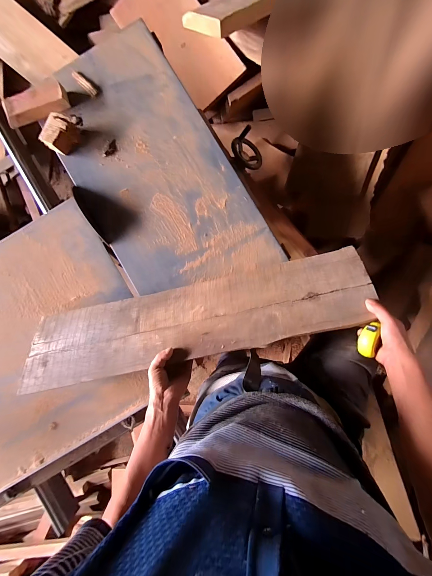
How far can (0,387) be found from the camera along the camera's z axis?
706 millimetres

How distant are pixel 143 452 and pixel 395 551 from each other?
367mm

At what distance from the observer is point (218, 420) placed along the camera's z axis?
359mm

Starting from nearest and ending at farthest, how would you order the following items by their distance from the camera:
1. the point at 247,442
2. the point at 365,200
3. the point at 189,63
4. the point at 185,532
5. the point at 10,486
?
1. the point at 185,532
2. the point at 247,442
3. the point at 10,486
4. the point at 365,200
5. the point at 189,63

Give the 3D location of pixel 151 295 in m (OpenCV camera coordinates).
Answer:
(-0.169, 0.019, 0.641)

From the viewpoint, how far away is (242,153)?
2.638 feet

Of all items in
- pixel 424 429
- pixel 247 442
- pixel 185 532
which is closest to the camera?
pixel 185 532

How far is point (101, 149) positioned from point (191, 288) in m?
0.462

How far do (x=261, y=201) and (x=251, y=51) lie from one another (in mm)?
559

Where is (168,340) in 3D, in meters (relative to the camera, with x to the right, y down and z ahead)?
(-0.110, 0.120, 0.563)

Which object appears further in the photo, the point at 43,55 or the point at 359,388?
the point at 43,55

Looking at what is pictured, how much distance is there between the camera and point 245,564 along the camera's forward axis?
0.596 feet

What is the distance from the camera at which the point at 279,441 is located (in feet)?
1.024

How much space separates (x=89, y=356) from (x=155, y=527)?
0.421 meters

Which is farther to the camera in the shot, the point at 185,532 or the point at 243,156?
the point at 243,156

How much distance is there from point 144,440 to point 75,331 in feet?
1.027

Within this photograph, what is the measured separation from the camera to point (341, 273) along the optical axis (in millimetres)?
585

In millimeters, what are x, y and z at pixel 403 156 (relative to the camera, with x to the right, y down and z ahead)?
(723, -508, 938)

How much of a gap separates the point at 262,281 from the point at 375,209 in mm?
810

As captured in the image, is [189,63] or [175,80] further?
[189,63]

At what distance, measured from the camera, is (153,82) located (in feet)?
2.214

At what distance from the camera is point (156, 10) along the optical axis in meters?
0.989

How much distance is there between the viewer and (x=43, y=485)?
0.685 m
